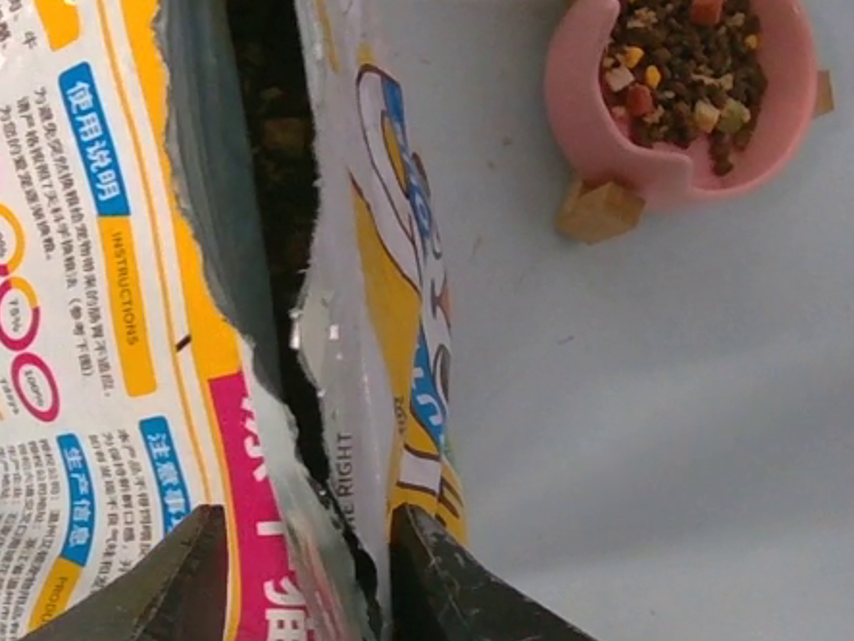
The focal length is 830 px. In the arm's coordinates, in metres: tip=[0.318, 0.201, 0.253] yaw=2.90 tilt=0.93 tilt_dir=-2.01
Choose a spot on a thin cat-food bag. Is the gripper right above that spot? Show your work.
Thin cat-food bag: pixel (102, 416)
Where the gripper would land: (307, 520)
Offset right in the picture ~ -0.036 m
Offset up in the picture ~ 0.020 m
Picture right, in the arm's axes = (cos(yaw), sin(yaw)) = (cos(2.90), sin(2.90)) = (-0.971, 0.239)
Picture up, in the arm's axes = (-sin(yaw), cos(yaw)) = (-0.239, -0.971)
Move = offset right * picture right + offset up * picture up = -0.036 * (-0.971, 0.239) + 0.020 * (-0.239, -0.971) = (0.030, -0.028) m
New position = tip + move = (0.318, 0.201) + (0.030, -0.028) = (0.348, 0.173) m
Length of the move = sqrt(0.030**2 + (-0.028)**2) = 0.041 m
Lined up (within 0.02 m)? 0.041 >= 0.02, so no
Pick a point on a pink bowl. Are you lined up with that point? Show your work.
Pink bowl: pixel (668, 176)
Where the gripper would land: (307, 520)
Offset right in the picture ~ 0.213 m
Offset up in the picture ~ 0.135 m
Picture right, in the arm's axes = (cos(yaw), sin(yaw)) = (cos(2.90), sin(2.90)) = (-0.971, 0.239)
Picture up, in the arm's axes = (-sin(yaw), cos(yaw)) = (-0.239, -0.971)
Move = offset right * picture right + offset up * picture up = 0.213 * (-0.971, 0.239) + 0.135 * (-0.239, -0.971) = (-0.239, -0.080) m
New position = tip + move = (0.318, 0.201) + (-0.239, -0.080) = (0.079, 0.121) m
Length of the move = sqrt((-0.239)**2 + (-0.080)**2) = 0.252 m
Lined up (within 0.02 m)? 0.252 >= 0.02, so no
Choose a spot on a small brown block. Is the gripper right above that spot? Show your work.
Small brown block: pixel (601, 210)
Where the gripper would land: (307, 520)
Offset right in the picture ~ 0.193 m
Offset up in the picture ~ 0.123 m
Picture right, in the arm's axes = (cos(yaw), sin(yaw)) = (cos(2.90), sin(2.90)) = (-0.971, 0.239)
Picture up, in the arm's axes = (-sin(yaw), cos(yaw)) = (-0.239, -0.971)
Move = offset right * picture right + offset up * picture up = 0.193 * (-0.971, 0.239) + 0.123 * (-0.239, -0.971) = (-0.217, -0.073) m
New position = tip + move = (0.318, 0.201) + (-0.217, -0.073) = (0.101, 0.128) m
Length of the move = sqrt((-0.217)**2 + (-0.073)**2) = 0.229 m
Lined up (within 0.02 m)? 0.229 >= 0.02, so no
